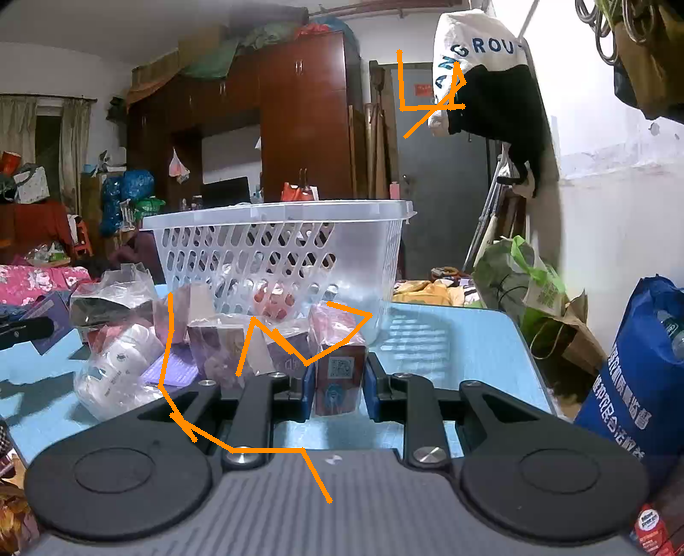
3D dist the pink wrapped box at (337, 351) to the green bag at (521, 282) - 35.3 inches.
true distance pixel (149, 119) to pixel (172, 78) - 21.2 inches.
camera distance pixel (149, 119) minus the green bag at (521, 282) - 74.7 inches.
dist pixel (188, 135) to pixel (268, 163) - 50.1 inches.
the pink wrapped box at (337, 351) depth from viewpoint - 5.0 inches.
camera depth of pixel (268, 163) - 98.2 inches.
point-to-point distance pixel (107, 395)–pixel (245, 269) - 6.5 inches.
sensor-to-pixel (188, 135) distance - 114.4 inches.
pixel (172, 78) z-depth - 99.3 inches.
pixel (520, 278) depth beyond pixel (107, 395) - 27.2 inches.
